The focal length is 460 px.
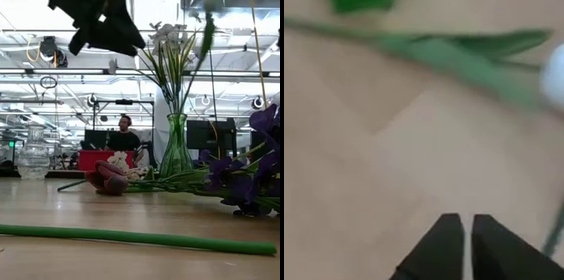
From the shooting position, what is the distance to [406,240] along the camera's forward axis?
0.23 metres

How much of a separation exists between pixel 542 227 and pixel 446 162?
5.9 centimetres

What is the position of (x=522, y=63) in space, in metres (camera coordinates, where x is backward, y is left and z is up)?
(-0.250, -0.054, 0.042)

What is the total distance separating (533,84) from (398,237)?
11.0 centimetres

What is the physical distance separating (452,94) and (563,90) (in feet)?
0.20

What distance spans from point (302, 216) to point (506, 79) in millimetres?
133

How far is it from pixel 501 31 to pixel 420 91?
0.06 meters

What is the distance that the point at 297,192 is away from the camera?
25.0 centimetres

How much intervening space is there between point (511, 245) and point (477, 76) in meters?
0.17

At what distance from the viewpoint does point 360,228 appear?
239 mm

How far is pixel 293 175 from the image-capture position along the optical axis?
25.3cm

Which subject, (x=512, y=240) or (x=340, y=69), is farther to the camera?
(x=340, y=69)

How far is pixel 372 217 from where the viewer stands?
24.0 cm

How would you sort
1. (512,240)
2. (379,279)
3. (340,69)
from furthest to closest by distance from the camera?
(340,69)
(379,279)
(512,240)

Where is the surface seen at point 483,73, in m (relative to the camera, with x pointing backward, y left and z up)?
(-0.243, -0.032, 0.036)

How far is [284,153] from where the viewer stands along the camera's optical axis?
0.26 m

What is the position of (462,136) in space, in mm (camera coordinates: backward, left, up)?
(-245, -21, 2)

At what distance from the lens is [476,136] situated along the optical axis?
0.24 m

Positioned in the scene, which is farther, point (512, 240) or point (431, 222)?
point (431, 222)

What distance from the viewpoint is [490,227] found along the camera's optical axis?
0.311ft

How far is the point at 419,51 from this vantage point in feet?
0.84

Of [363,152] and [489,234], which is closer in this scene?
[489,234]

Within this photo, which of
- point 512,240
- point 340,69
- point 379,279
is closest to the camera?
point 512,240
